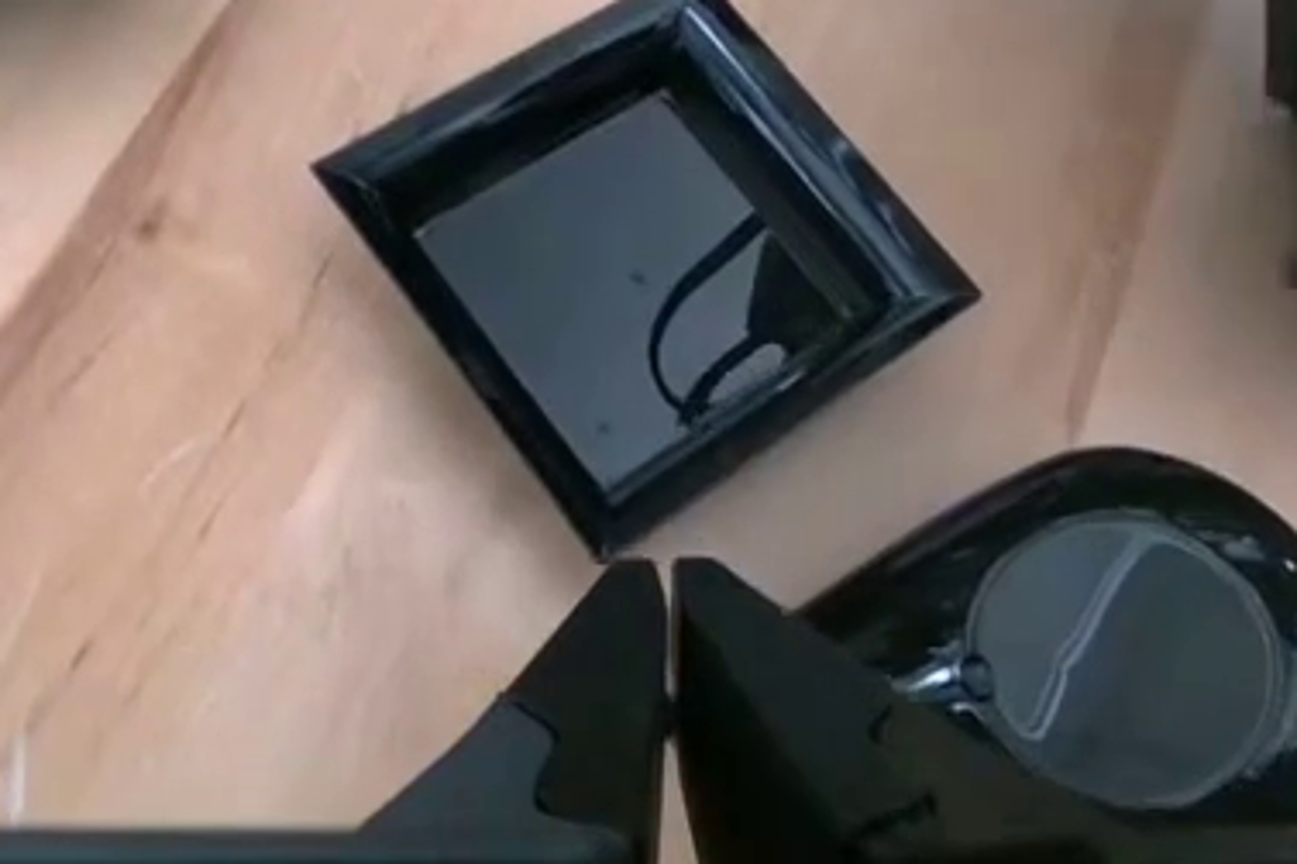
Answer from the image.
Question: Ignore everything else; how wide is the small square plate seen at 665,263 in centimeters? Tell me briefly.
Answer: The small square plate seen at 665,263 measures 6.1 cm across.

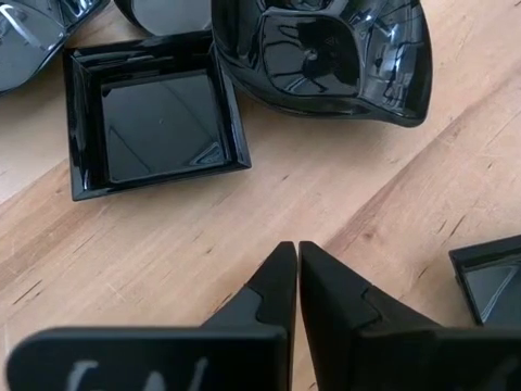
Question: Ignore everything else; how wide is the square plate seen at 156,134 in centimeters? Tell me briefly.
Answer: The square plate seen at 156,134 measures 6.3 cm across.

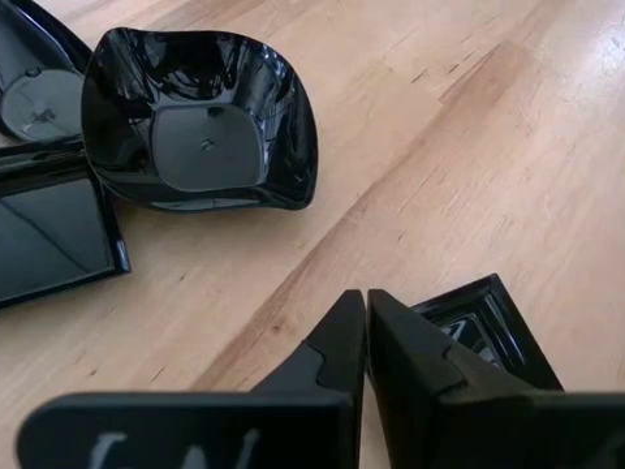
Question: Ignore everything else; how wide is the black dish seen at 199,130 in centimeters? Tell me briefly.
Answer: The black dish seen at 199,130 measures 8.5 cm across.

